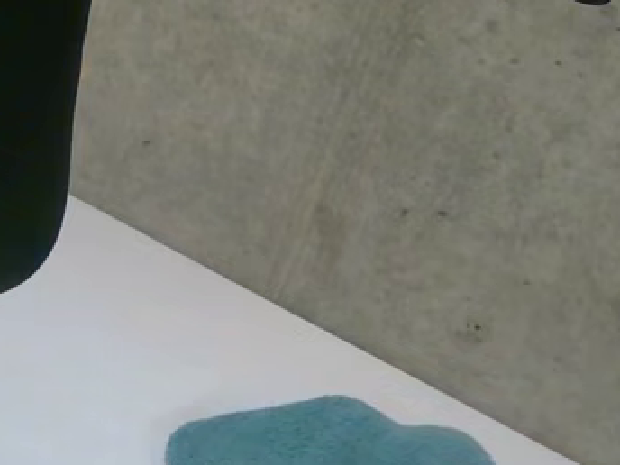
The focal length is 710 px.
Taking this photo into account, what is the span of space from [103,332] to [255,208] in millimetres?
232

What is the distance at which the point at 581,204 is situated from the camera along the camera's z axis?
0.644 metres

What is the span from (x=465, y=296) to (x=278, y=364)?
0.197 m

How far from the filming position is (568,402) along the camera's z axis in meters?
0.679

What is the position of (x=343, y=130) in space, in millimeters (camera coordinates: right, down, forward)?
(35, -105, 729)

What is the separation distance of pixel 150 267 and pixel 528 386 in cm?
40.6

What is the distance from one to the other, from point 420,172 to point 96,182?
1.305ft

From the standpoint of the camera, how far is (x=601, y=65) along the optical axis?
0.617 m

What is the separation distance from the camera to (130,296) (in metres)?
0.691

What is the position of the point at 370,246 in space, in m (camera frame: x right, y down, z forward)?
(0.064, 0.013, 0.737)

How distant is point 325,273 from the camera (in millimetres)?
763

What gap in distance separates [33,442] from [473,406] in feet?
1.391

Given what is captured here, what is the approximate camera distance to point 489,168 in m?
0.674

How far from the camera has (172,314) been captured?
68.2cm

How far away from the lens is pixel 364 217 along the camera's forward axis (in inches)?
28.92

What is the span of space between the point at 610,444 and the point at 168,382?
418 mm

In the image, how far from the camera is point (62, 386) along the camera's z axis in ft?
1.723

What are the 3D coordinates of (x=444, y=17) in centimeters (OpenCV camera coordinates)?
(13.0, -20.8, 66.8)
